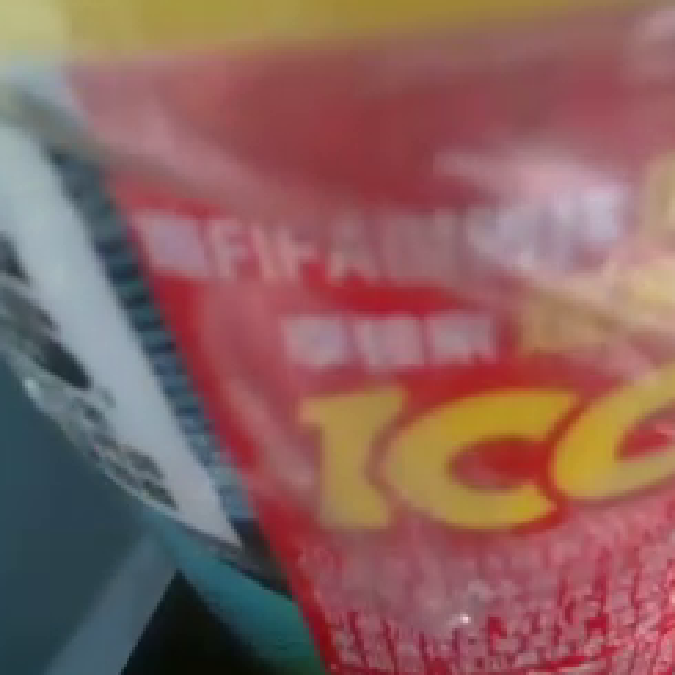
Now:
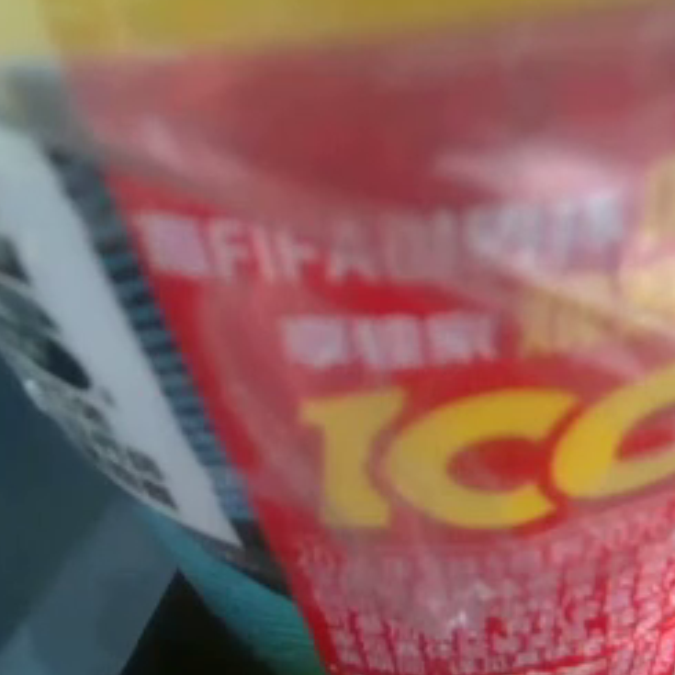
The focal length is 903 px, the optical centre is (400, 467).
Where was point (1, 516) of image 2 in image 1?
[75, 513]
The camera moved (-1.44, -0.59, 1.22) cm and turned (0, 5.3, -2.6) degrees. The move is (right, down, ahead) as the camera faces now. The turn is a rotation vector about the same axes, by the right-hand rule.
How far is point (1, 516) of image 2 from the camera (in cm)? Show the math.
In image 1: (75, 513)
Lens distortion: small
Corrected for the turn = (75, 513) rotated by (0, -5.3, 2.6) degrees = (-25, 497)
Shift in x = -25 − 1 = -26 px
Pixels from centre = -25 − 400 = -425 px
Depth = (focal length × move right − pixels from centre × move ahead) ÷ shift = (903 × (-1.44) − (-425) × 1.22) ÷ (-26) = (-1300.32 − (-518.5)) ÷ (-26) = -781.82 ÷ (-26) = 30.1 cm
